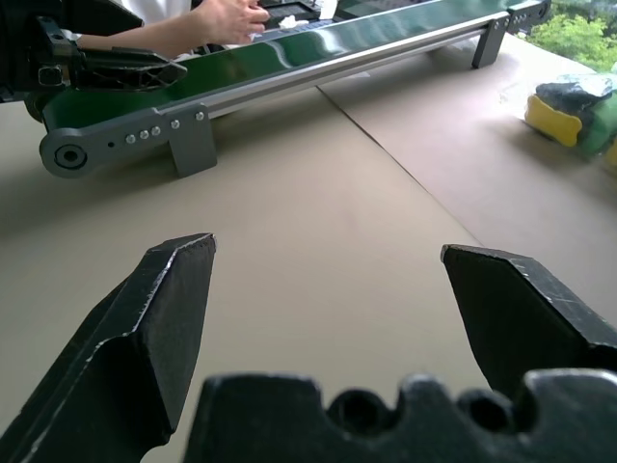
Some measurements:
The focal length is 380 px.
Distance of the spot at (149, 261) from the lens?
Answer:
Roughly 74mm from the viewpoint.
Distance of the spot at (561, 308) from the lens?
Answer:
Roughly 64mm from the viewpoint.
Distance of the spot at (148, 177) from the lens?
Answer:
Roughly 366mm from the viewpoint.
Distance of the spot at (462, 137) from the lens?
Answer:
Roughly 425mm from the viewpoint.
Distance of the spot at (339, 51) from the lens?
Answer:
Roughly 422mm from the viewpoint.
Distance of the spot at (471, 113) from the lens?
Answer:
Roughly 463mm from the viewpoint.
